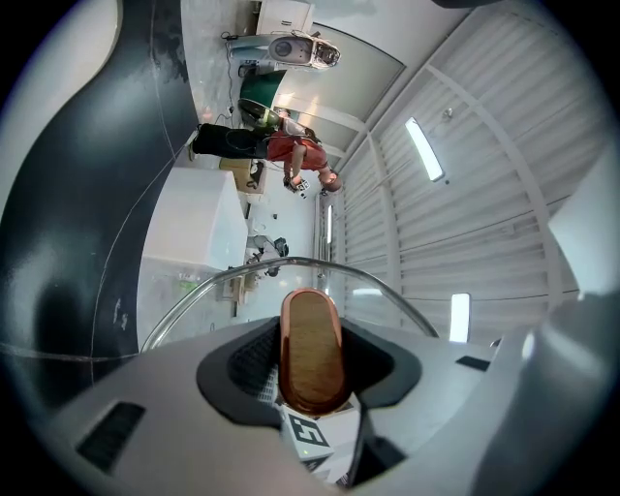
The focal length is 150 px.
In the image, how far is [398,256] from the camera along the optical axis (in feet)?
6.67

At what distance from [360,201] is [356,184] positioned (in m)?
0.59

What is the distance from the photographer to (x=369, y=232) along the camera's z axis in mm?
2832

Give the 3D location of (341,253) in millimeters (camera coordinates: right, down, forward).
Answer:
(828, 213, 3638)

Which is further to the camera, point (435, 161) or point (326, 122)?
point (326, 122)

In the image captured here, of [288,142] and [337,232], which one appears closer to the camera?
[288,142]

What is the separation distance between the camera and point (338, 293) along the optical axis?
11.195 feet

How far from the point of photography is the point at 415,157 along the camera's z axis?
178.9 centimetres

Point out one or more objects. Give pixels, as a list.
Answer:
- wooden knob (312, 339)

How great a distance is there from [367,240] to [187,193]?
2.92 metres

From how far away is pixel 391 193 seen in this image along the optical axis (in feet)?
7.59

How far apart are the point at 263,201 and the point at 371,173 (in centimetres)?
329.7

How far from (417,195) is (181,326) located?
3.50 m

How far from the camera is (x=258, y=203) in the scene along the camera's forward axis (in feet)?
14.68

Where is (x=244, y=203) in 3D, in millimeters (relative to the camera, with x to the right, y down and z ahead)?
(-1878, -1204, 3986)

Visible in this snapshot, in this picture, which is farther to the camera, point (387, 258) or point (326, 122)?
point (326, 122)

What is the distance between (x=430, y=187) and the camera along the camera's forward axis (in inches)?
61.90

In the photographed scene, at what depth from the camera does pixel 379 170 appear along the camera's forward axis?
240.4 centimetres
